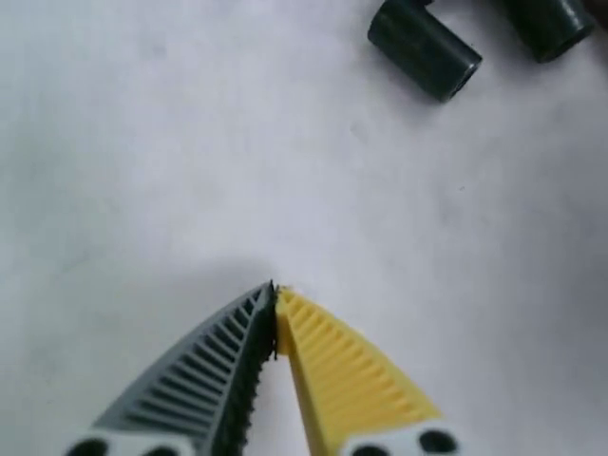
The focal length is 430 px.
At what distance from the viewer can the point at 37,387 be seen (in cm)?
13.9

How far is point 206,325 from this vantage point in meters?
0.107

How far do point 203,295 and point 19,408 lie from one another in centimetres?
7.0

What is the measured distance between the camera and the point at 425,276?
134 millimetres

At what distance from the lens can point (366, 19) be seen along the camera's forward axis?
14.3cm

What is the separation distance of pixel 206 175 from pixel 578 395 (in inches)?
5.24

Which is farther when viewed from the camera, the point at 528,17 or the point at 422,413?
the point at 528,17

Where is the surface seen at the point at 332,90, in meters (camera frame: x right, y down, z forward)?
(0.011, -0.044, 0.141)

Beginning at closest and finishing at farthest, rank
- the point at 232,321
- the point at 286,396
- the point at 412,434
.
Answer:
the point at 412,434, the point at 232,321, the point at 286,396

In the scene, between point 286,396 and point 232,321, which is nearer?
point 232,321

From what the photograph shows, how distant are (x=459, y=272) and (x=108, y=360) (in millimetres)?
114

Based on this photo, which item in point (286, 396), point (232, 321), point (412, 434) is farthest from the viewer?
point (286, 396)

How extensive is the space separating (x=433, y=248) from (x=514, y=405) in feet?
0.171

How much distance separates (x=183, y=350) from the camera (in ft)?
0.321

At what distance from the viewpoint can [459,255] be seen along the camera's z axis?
13.4 cm

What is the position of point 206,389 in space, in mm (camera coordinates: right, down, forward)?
(-19, 34, 88)

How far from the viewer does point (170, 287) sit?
139 millimetres

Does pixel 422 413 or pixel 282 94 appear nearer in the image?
pixel 422 413

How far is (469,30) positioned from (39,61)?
145 mm

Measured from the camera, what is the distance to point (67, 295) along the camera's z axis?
0.462 feet

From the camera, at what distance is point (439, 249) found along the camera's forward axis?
0.135 m

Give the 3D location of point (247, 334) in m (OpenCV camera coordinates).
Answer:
(-0.012, 0.027, 0.104)

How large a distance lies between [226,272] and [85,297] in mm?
47
